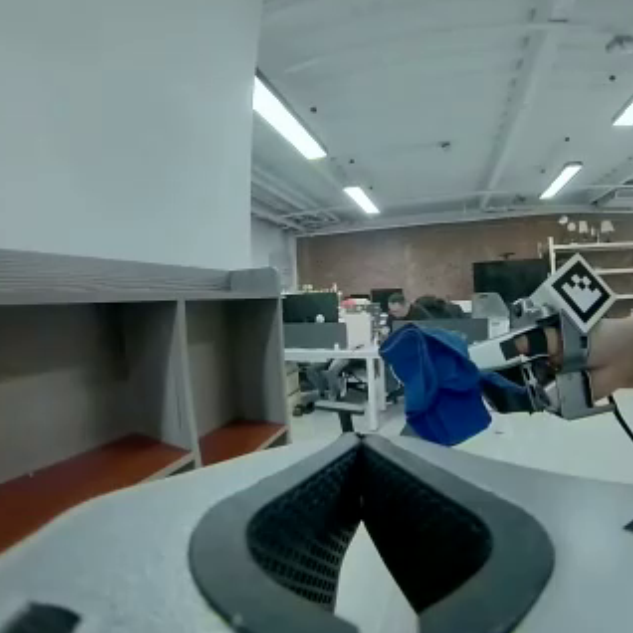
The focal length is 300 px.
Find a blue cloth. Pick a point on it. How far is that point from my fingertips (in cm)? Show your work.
Where the fingertips would meet: pixel (376, 425), depth ≈ 11.0 cm
Blue cloth: pixel (446, 411), depth ≈ 26.6 cm
Ahead = object depth − fingertip depth = 26.6 − 11.0 = 15.6 cm
Right of the fingertips ≈ 7.8 cm
Down from the fingertips ≈ 6.4 cm
Straight-line distance = √(ahead² + right² + down²) = √(15.6² + 7.8² + 6.4²) = 18.6 cm
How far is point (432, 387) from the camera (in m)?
0.264
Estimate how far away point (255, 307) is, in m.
0.609
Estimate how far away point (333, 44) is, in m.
1.708
